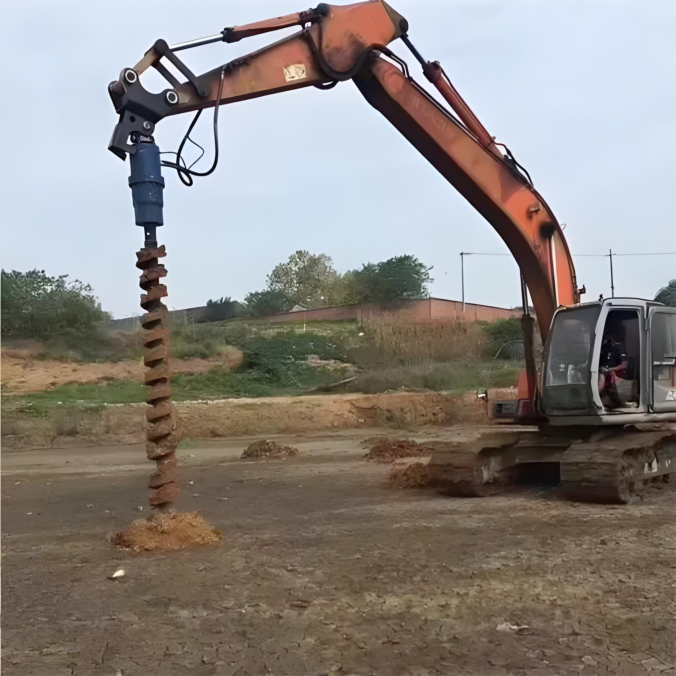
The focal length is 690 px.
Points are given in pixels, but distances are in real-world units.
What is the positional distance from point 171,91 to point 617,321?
5226 millimetres

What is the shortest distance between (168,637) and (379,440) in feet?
36.0

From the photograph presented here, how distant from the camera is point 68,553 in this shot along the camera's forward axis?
569cm

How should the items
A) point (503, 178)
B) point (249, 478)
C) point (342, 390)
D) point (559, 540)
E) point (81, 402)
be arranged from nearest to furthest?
point (559, 540)
point (503, 178)
point (249, 478)
point (81, 402)
point (342, 390)

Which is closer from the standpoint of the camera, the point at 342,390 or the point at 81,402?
the point at 81,402

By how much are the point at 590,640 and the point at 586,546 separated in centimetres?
186

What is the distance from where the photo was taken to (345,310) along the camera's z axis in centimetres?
3253

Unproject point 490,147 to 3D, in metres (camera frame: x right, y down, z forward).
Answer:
(1.71, -2.12, 7.70)

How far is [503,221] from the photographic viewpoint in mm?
7797

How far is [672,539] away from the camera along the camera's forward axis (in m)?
5.58

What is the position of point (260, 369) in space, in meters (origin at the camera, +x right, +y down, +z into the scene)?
(-2.80, 1.15, 24.78)

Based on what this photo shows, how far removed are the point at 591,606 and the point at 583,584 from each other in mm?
414

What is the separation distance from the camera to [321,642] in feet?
12.1

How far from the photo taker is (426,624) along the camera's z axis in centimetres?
391

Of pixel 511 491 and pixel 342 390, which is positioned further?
pixel 342 390

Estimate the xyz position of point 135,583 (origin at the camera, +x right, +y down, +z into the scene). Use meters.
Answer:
(-1.41, 1.71, 4.79)

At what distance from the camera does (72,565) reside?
17.4 ft

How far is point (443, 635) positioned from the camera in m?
3.75

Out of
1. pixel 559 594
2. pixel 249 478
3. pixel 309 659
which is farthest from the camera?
pixel 249 478

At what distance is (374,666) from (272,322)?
1090 inches

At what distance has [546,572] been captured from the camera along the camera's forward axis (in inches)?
188

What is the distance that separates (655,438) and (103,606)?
579 cm

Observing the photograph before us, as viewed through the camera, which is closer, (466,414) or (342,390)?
(466,414)
